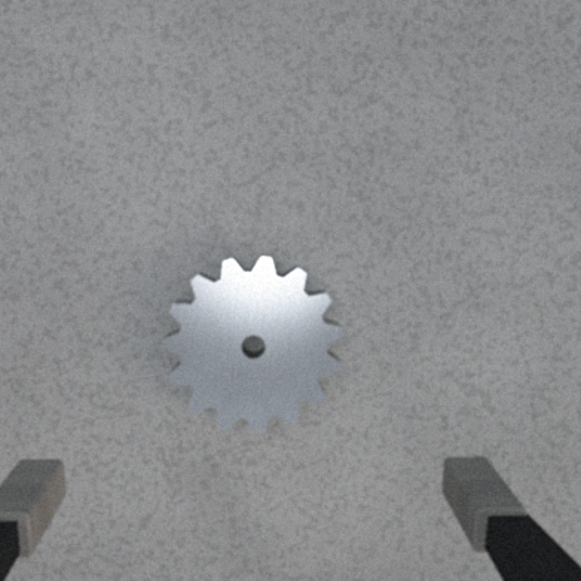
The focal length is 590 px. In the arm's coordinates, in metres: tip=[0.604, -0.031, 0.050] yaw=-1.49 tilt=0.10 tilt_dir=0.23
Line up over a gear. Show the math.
Gear: at (239, 367)
Going straight down, the gripper lands at: (259, 400)
Error right in the picture: about -0.005 m
Error up in the picture: about 0.010 m
Picture right, in the arm's axes = (cos(yaw), sin(yaw)) = (cos(-1.49), sin(-1.49)) = (0.081, -0.997)
Picture up, in the arm's axes = (-sin(yaw), cos(yaw)) = (0.997, 0.081)
Move = error right * picture right + error up * picture up = -0.005 * (0.081, -0.997) + 0.010 * (0.997, 0.081) = (0.010, 0.006) m
Target = tip + move = (0.604, -0.031) + (0.010, 0.006) = (0.614, -0.025) m
Length of the move = sqrt(0.010^2 + 0.006^2) = 0.012 m
Lined up before the move (within 0.02 m)? 0.012 < 0.02, so yes
